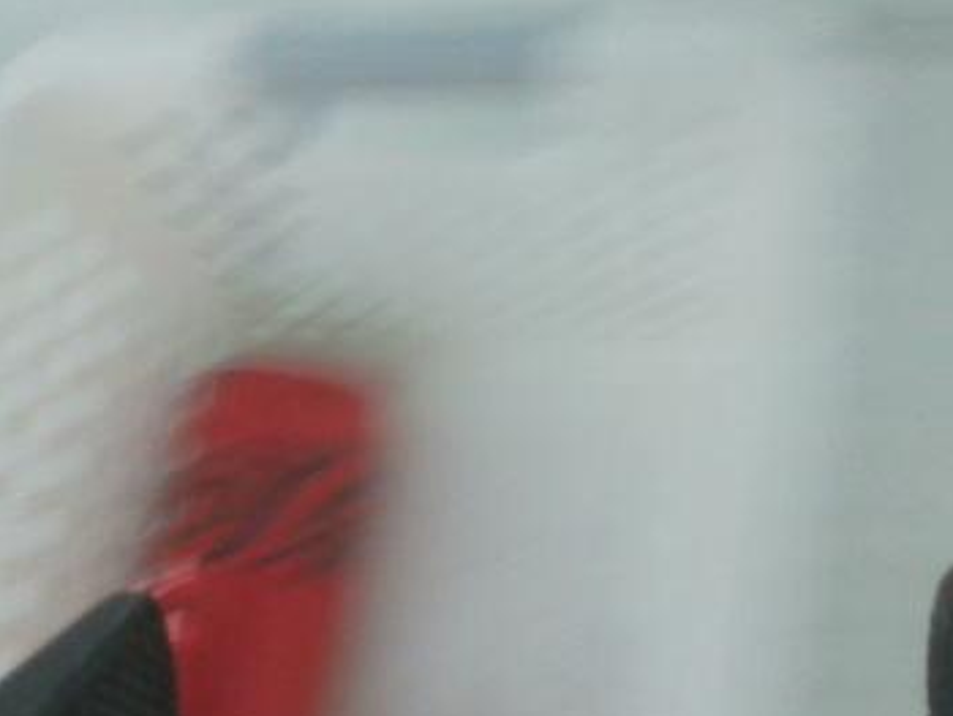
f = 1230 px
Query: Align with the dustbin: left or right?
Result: Going by the photo, left.
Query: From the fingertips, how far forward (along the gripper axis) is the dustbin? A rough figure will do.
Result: 239 millimeters ahead.
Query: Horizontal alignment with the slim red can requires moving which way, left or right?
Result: Left for the slim red can.
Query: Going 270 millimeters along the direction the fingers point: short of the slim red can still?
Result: No.
